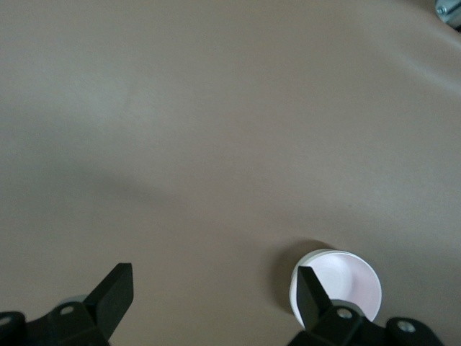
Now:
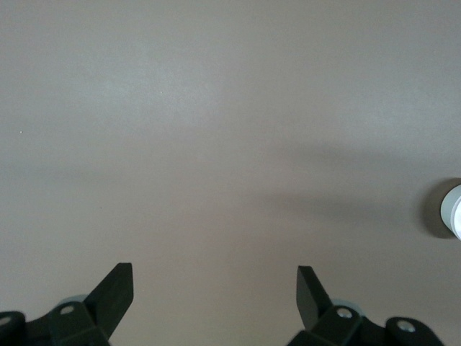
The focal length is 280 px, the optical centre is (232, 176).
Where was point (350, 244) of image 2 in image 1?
[177, 297]
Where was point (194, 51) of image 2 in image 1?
[32, 14]
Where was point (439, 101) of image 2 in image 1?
[307, 142]
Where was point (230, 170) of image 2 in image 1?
[45, 167]
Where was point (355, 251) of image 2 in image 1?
[182, 309]
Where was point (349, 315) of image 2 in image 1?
on the gripper
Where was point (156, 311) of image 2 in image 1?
out of view
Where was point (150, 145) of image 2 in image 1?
out of view
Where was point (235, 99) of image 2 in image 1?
[70, 82]
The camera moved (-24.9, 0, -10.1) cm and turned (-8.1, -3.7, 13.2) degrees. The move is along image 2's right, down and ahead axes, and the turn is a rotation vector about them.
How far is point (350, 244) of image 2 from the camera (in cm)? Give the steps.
In image 1: (177, 297)
Lens distortion: small
Corrected for the turn = (177, 297) rotated by (8.1, 3.7, -13.2) degrees = (221, 259)
Disparity in x = 221 − 350 = -129 px
Pixels from centre = 221 − 232 = -11 px
Depth = (focal length × move right − pixels from centre × move ahead) / disparity = (280 × (-24.9) − (-11) × (-10.1)) / (-129) = (-6972 − 111.1) / (-129) = -7083.1 / (-129) = 54.9 cm
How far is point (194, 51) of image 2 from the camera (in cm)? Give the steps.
In image 1: (32, 14)
Lens distortion: small
Corrected for the turn = (32, 14) rotated by (8.1, 3.7, -13.2) degrees = (6, 18)
Disparity in x = 6 − 194 = -188 px
Pixels from centre = 6 − 232 = -226 px
Depth = (focal length × move right − pixels from centre × move ahead) / disparity = (280 × (-24.9) − (-226) × (-10.1)) / (-188) = (-6972 − 2282.6) / (-188) = -9254.6 / (-188) = 49.2 cm
